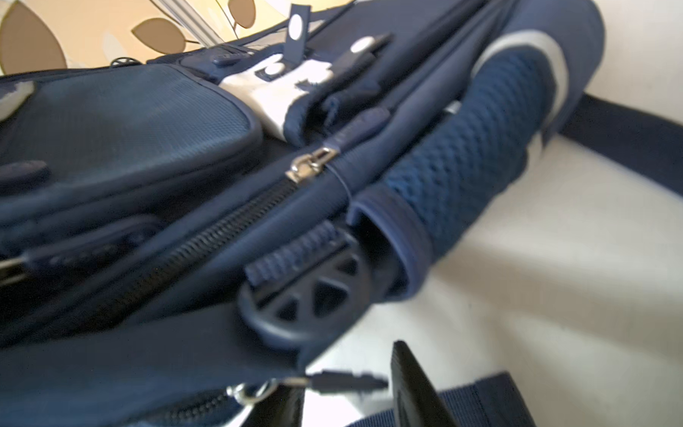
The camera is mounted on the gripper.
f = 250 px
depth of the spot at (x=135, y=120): 12.4 cm.
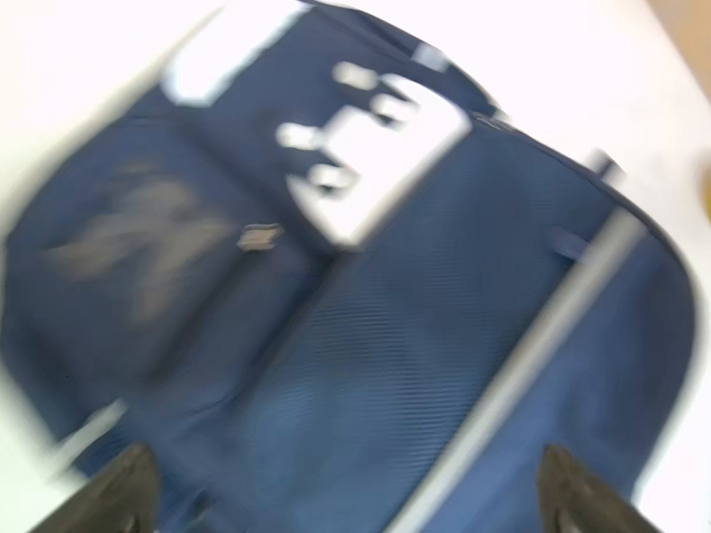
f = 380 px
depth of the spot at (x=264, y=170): 25.9 cm.
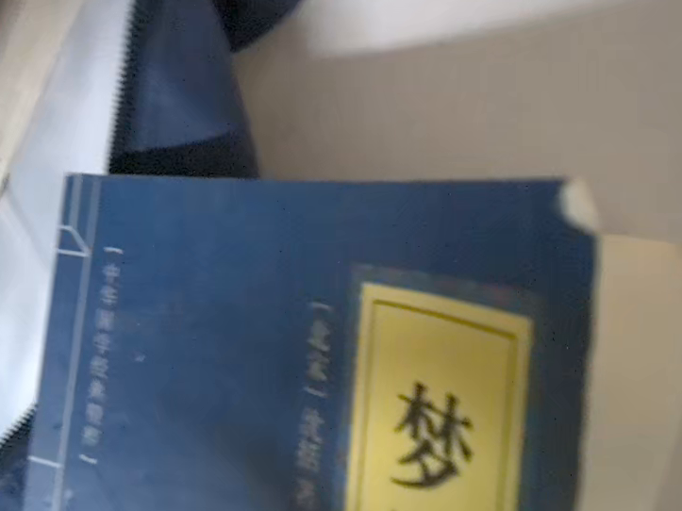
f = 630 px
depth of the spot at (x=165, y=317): 10.5 cm.
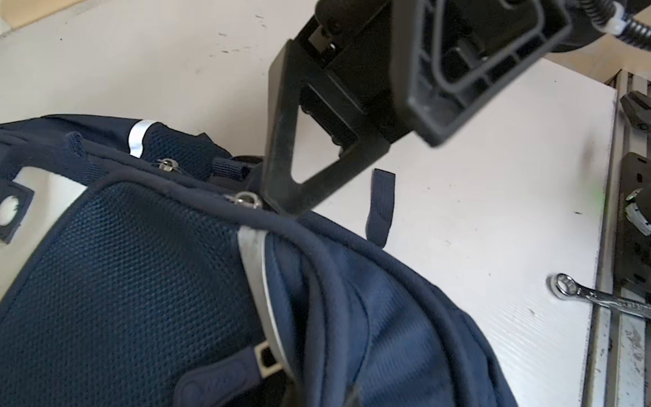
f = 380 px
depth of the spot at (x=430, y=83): 9.1 cm.
